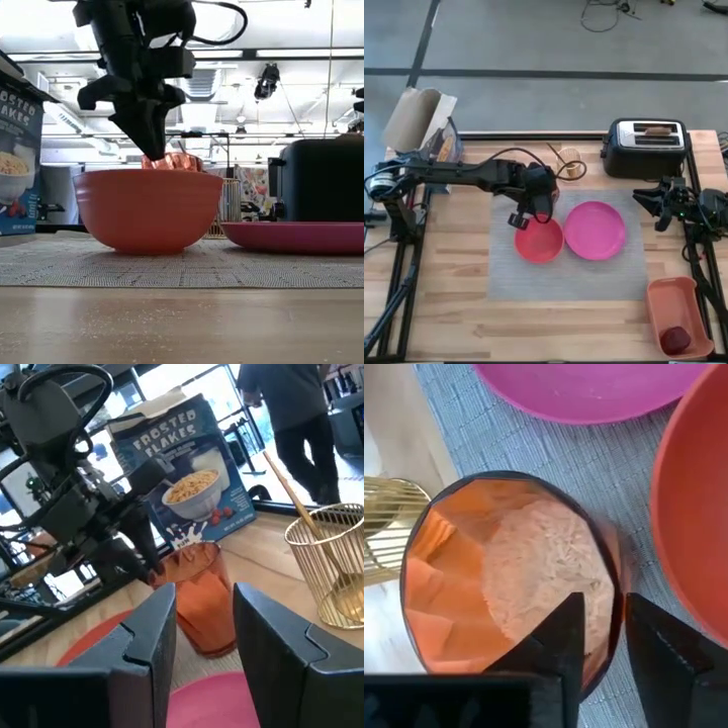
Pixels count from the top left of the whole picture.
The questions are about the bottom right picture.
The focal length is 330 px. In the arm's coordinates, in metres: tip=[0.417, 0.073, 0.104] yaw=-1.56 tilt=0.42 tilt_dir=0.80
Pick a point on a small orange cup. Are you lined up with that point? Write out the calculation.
Small orange cup: pixel (502, 575)
Spot straight below the gripper: (642, 570)
Error right in the image ≈ -0.048 m
Error up in the image ≈ 0.007 m
Image right, in the arm's axes = (cos(yaw), sin(yaw)) = (cos(-1.56), sin(-1.56)) = (0.011, -1.000)
Image up, in the arm's axes = (-sin(yaw), cos(yaw)) = (1.000, 0.011)
Move = error right × image right + error up × image up = -0.048 × (0.011, -1.000) + 0.007 × (1.000, 0.011) = (0.006, 0.048) m
Goal = tip + move = (0.417, 0.073) + (0.006, 0.048) = (0.423, 0.121) m
Length of the move = √(0.006² + 0.048²) = 0.048 m
Lined up (within 0.02 m)? 0.048 ≥ 0.02, so no
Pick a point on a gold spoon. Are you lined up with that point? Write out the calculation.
Gold spoon: pixel (376, 521)
Spot straight below the gripper: (642, 570)
Error right in the image ≈ -0.165 m
Error up in the image ≈ 0.032 m
Image right, in the arm's axes = (cos(yaw), sin(yaw)) = (cos(-1.56), sin(-1.56)) = (0.011, -1.000)
Image up, in the arm's axes = (-sin(yaw), cos(yaw)) = (1.000, 0.011)
Move = error right × image right + error up × image up = -0.165 × (0.011, -1.000) + 0.032 × (1.000, 0.011) = (0.030, 0.165) m
Goal = tip + move = (0.417, 0.073) + (0.030, 0.165) = (0.447, 0.238) m
Length of the move = √(0.030² + 0.165²) = 0.168 m
Lined up (within 0.02 m)? 0.168 ≥ 0.02, so no
